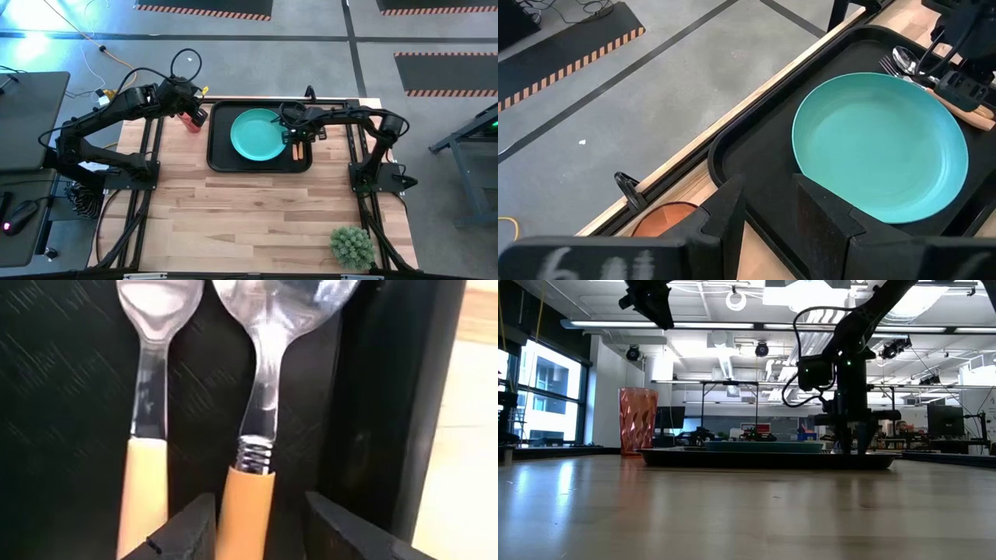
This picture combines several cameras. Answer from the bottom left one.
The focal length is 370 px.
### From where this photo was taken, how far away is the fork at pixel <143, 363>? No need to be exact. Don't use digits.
four inches

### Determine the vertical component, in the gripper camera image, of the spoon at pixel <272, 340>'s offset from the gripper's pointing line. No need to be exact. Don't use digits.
two inches up

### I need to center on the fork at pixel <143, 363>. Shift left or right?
left

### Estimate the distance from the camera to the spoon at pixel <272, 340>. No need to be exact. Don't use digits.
four inches

